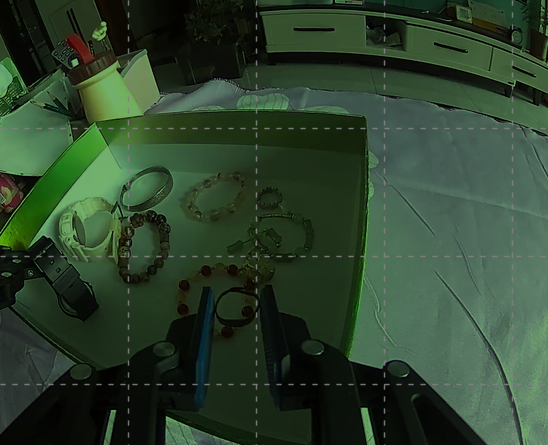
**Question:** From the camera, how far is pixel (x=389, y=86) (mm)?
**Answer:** 1294 mm.

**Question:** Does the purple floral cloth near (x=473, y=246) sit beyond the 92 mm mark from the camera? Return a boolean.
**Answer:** True

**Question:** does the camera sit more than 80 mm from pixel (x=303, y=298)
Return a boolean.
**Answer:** True

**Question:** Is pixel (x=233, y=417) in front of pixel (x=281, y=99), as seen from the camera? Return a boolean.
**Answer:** True

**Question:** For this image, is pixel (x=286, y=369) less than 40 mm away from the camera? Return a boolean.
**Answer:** False

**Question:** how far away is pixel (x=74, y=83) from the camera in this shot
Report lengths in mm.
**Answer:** 225 mm.

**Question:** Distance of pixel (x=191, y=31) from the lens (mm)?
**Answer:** 1476 mm.

